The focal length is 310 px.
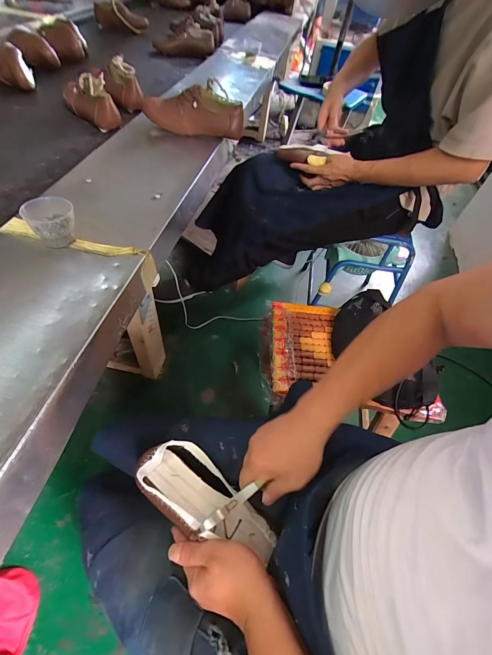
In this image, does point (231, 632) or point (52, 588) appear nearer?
point (231, 632)

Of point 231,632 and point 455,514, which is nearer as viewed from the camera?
point 455,514

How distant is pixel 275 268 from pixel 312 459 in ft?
3.46

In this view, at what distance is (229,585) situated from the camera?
317mm

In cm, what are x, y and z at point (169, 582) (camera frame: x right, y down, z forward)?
(-9.0, 30.1, 36.1)

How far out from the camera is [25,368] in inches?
13.24

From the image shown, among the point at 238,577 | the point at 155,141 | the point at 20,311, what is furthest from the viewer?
the point at 155,141

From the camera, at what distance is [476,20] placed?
55.2 centimetres

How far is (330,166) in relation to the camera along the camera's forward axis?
30.97 inches

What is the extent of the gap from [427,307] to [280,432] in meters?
0.23

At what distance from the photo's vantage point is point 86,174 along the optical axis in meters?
0.56

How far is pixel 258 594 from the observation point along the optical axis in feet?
1.01

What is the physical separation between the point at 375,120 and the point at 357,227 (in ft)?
5.82

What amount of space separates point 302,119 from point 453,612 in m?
2.42

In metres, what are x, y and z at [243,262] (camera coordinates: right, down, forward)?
(-0.010, -0.215, 1.020)

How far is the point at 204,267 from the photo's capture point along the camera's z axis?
3.843 feet

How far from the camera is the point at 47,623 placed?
2.211 ft

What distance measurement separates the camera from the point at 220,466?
1.405 feet

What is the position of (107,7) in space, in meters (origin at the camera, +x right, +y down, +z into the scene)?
(-0.592, -1.375, 1.316)

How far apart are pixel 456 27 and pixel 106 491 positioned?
3.467ft

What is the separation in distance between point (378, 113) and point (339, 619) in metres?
2.50

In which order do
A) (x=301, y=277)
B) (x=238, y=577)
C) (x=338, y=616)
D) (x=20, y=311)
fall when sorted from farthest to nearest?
(x=301, y=277) → (x=20, y=311) → (x=238, y=577) → (x=338, y=616)
